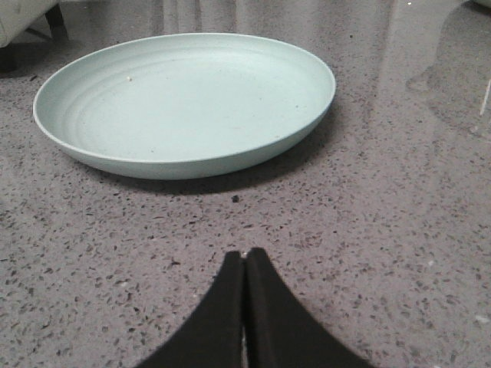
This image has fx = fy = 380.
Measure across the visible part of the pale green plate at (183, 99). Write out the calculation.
Physical size ≈ 18.3 cm
Edges: (34, 116), (334, 96)
Size in the image = sqrt((334 - 34)^2 + (116 - 96)^2) = 301 px
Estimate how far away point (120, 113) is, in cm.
27.7
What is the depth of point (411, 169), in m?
0.224
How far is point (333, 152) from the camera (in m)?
0.239
